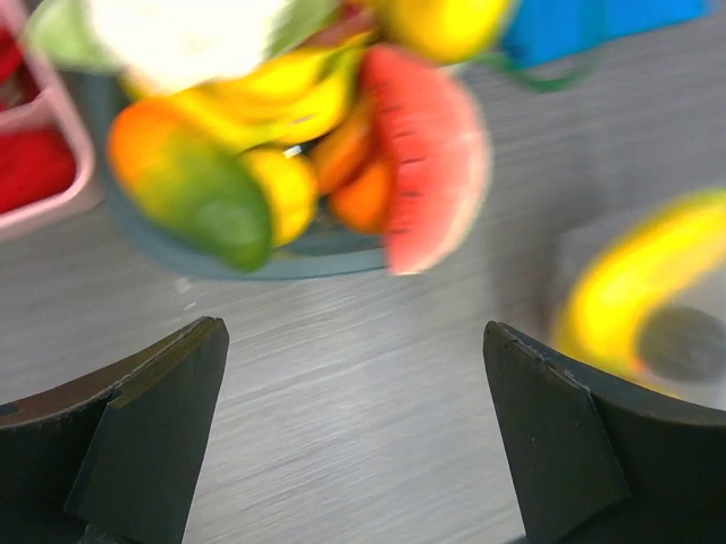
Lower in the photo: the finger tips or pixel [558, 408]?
pixel [558, 408]

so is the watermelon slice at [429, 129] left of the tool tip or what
no

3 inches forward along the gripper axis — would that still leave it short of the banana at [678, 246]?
yes

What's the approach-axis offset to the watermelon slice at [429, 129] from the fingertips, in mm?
approx. 174 millimetres

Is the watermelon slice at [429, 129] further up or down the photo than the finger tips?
up

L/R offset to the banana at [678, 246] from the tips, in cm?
24.2 centimetres to the right

